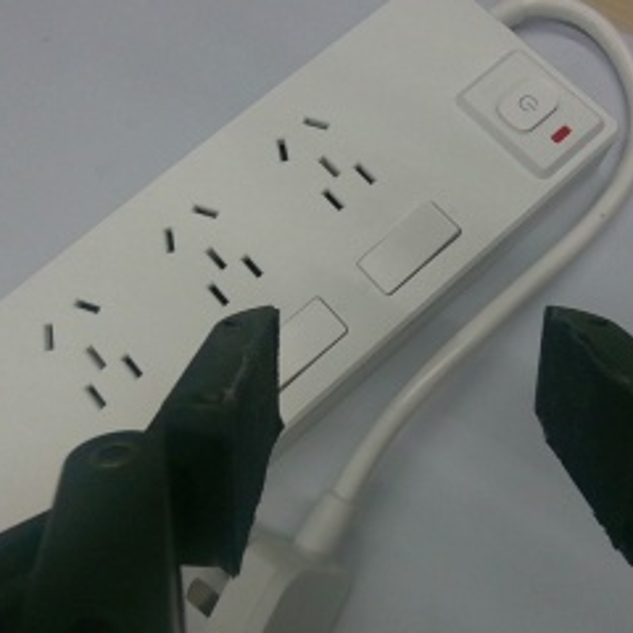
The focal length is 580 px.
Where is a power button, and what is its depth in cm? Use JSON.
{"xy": [528, 104], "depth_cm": 17.4}
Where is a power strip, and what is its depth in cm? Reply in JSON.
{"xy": [328, 214], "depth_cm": 17.0}
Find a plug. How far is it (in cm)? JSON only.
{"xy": [286, 594], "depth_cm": 13.4}
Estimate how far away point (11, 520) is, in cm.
15.2
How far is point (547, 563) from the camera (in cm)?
16.5
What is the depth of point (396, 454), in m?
0.175
